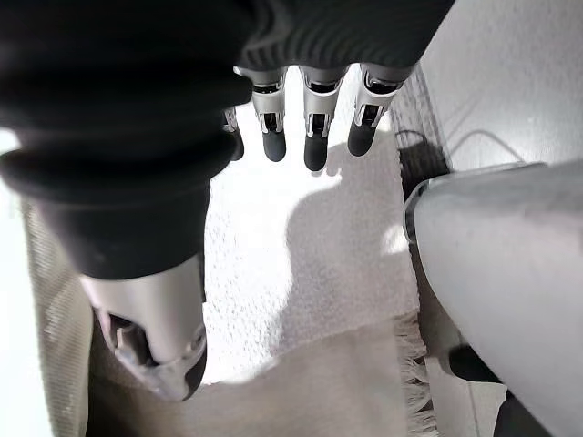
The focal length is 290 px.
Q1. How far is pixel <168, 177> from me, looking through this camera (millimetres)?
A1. Roughly 72 millimetres from the viewpoint.

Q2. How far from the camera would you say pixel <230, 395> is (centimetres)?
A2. Roughly 36 centimetres from the viewpoint.

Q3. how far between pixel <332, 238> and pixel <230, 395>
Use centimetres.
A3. About 24 centimetres, straight-line.

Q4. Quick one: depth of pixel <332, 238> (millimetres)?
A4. It's 382 millimetres away.

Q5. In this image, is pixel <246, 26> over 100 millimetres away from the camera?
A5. no

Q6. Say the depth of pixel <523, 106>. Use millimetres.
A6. Somewhere near 527 millimetres.

